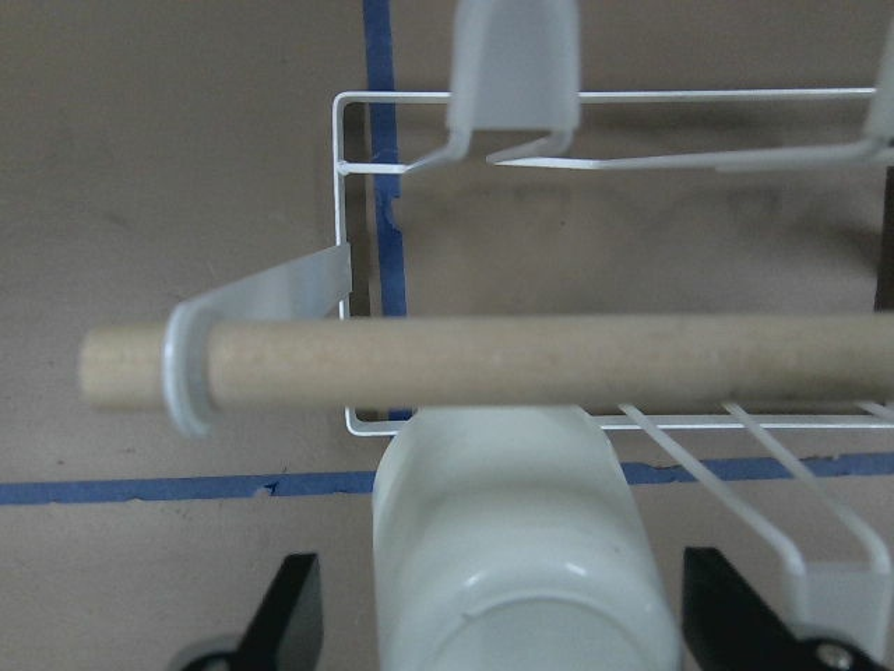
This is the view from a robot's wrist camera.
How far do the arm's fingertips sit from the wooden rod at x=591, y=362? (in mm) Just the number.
90
